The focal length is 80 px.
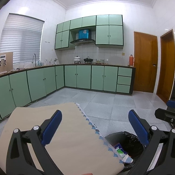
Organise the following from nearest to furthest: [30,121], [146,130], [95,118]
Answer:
[146,130] < [30,121] < [95,118]

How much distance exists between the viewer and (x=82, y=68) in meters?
2.410

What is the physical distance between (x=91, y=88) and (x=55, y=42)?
219.3 cm

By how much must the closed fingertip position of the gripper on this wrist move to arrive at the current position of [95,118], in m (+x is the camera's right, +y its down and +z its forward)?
(0.105, 0.453, 1.103)

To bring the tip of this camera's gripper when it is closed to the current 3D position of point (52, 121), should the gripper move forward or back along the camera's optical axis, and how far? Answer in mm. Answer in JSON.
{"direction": "back", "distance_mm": 42}

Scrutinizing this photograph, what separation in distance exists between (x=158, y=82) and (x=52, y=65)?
337.1 cm

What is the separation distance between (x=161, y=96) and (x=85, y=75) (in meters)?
2.542

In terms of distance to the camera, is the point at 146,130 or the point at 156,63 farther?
the point at 156,63

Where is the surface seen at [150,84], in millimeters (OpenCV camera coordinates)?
(2164, -122, 2258)

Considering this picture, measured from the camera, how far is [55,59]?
2840 mm

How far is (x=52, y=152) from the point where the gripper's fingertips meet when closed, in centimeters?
28.4

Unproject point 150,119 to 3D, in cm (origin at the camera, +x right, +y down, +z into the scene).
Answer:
(105.4, 55.9, 102.9)

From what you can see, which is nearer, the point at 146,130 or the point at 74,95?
the point at 146,130

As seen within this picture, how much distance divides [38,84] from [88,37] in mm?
2070

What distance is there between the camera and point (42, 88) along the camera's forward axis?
1.879 meters

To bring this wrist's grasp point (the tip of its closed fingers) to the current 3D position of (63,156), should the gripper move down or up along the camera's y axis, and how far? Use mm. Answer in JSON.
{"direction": "down", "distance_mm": 217}

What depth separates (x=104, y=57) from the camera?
261.0 centimetres

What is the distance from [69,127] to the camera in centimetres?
38.3

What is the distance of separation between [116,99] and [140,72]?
1391 mm

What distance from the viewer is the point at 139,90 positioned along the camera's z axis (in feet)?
8.048

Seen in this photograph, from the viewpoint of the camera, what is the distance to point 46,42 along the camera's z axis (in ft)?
7.445

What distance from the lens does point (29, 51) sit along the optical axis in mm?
1768

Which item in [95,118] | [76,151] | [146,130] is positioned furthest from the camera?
[95,118]

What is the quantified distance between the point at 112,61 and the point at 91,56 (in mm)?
764

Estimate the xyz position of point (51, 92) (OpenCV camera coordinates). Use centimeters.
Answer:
(-103.9, 12.5, 220.2)

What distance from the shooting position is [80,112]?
20.02 inches

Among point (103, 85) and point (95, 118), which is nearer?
point (95, 118)
